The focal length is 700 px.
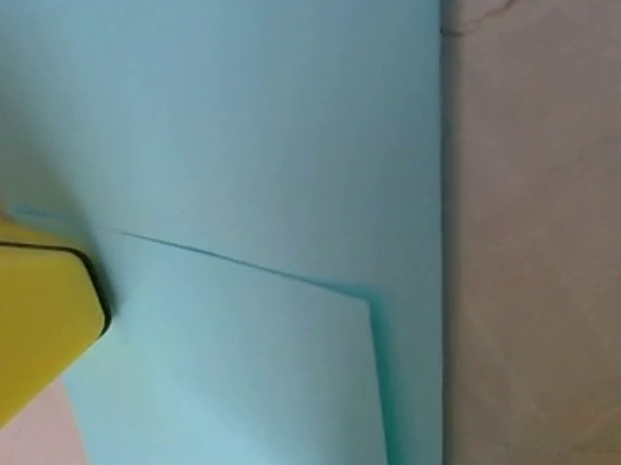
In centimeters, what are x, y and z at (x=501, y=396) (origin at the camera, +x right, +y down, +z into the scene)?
(2.2, 1.9, 7.8)

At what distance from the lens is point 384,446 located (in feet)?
0.309

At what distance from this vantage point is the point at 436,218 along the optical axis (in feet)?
0.246

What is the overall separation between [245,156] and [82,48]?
0.032 metres

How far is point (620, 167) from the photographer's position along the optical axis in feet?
0.197

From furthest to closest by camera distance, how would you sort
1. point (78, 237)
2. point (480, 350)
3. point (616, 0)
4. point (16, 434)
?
point (16, 434) → point (78, 237) → point (480, 350) → point (616, 0)

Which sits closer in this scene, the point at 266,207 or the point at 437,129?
the point at 437,129

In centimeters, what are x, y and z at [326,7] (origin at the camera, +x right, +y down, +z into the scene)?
(0.2, -2.3, 7.4)

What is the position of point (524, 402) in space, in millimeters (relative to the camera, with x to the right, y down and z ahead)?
(24, 19, 76)

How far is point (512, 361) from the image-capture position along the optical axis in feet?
0.247

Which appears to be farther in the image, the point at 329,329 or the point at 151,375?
the point at 151,375

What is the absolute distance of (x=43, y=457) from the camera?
0.181m

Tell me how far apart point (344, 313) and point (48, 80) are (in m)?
0.060

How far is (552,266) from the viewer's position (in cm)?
6.8

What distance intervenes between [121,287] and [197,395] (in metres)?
0.023

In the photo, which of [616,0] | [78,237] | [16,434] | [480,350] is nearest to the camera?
[616,0]

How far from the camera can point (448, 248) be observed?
0.075m

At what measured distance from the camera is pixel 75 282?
0.116 m

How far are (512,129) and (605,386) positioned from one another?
0.028m

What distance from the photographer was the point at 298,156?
3.34 inches

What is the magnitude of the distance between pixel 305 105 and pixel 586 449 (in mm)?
50

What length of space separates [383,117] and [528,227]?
0.019 meters

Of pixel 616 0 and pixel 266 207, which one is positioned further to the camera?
pixel 266 207
